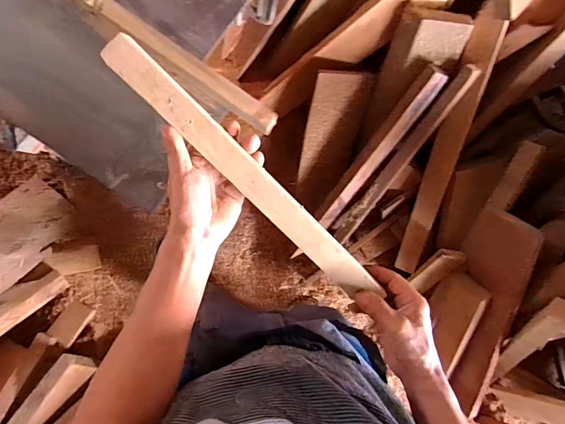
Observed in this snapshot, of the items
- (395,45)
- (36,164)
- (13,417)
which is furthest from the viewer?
(36,164)

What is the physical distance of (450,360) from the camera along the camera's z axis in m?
1.209

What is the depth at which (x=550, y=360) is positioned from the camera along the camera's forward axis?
1527 millimetres

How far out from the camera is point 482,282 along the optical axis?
1081 mm

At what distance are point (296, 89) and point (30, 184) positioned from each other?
2.866 feet

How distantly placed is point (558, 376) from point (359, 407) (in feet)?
5.475

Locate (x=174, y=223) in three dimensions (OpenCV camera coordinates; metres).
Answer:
(-0.118, 0.012, 0.401)

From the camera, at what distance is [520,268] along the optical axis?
0.956m

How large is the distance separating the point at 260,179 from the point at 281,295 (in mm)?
951

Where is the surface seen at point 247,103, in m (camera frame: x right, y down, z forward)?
(-0.060, -0.187, 0.639)

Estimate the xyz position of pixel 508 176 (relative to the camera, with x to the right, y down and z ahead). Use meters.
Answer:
(0.592, -0.093, 0.980)

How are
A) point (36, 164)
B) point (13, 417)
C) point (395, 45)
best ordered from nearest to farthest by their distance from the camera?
point (395, 45), point (13, 417), point (36, 164)

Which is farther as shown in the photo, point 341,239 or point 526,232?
point 341,239

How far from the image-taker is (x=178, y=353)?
399mm

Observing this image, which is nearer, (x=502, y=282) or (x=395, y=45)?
(x=395, y=45)

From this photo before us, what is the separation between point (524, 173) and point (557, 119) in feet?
1.067

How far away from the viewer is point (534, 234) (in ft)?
3.009

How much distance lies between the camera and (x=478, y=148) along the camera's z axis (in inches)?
49.21

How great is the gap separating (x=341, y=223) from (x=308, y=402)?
34.02 inches

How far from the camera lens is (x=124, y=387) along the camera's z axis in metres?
0.352

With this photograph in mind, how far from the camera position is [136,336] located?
14.71 inches

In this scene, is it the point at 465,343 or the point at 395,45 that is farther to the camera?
the point at 465,343

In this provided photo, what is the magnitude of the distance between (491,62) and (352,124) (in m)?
0.362
